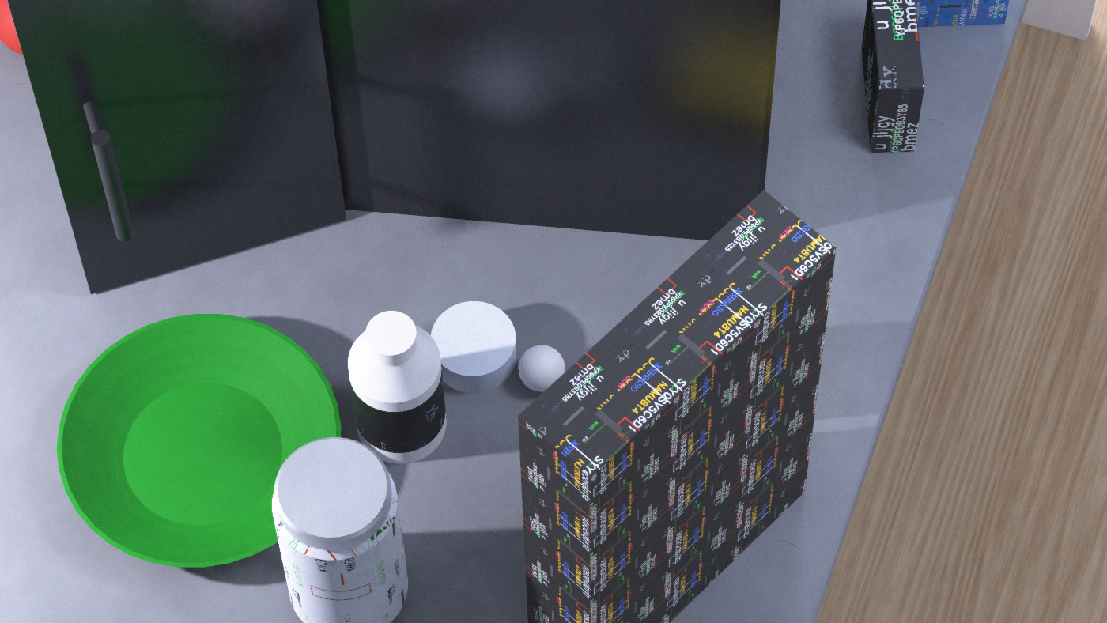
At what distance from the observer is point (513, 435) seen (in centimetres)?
199.8

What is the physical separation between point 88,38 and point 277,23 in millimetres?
114

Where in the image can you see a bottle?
(397, 389)

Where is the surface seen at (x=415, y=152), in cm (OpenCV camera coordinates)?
(-8.6, -9.9, 200.7)

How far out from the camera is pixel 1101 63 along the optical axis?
9.947ft

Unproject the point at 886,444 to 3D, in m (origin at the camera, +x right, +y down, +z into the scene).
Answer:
(0.294, 0.118, 2.842)

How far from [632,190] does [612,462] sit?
0.391 m

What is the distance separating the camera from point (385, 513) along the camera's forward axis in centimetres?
182.3

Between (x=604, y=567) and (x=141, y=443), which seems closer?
(x=604, y=567)

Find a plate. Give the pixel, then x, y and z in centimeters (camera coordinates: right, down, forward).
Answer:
(190,436), at (-22.5, 7.8, 199.5)

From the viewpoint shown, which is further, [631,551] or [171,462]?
[171,462]

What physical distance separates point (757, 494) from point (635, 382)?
24.9cm

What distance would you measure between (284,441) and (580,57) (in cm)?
31.0

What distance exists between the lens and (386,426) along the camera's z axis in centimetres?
194.6

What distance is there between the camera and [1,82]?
2.128 m

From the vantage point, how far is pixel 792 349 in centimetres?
177.1

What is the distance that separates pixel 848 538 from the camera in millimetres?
2798

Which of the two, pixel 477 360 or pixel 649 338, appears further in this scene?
pixel 477 360

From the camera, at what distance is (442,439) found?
199.7 cm
